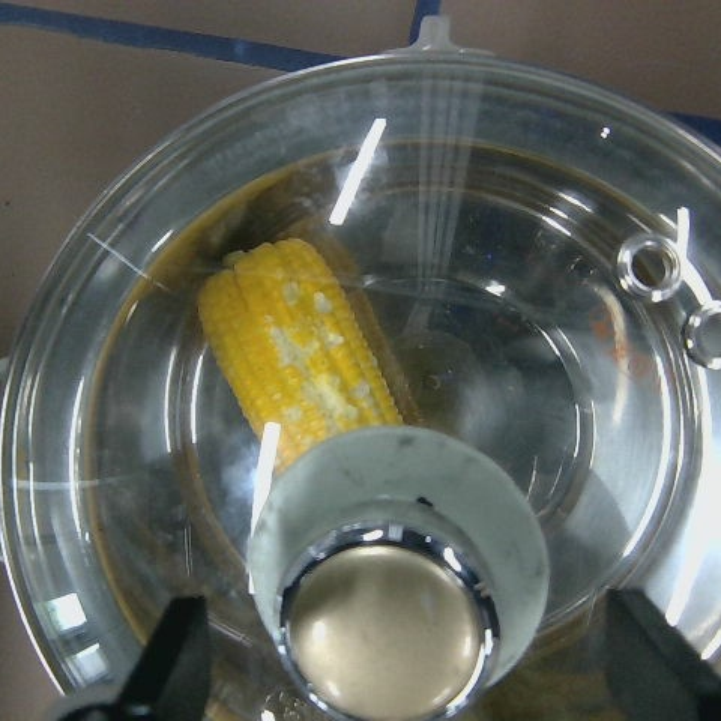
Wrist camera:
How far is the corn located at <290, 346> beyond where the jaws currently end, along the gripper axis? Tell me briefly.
About 79 millimetres, forward only.
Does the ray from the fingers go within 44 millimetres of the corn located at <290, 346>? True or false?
False.
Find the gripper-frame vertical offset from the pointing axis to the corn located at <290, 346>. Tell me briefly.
Go 54 millimetres up.
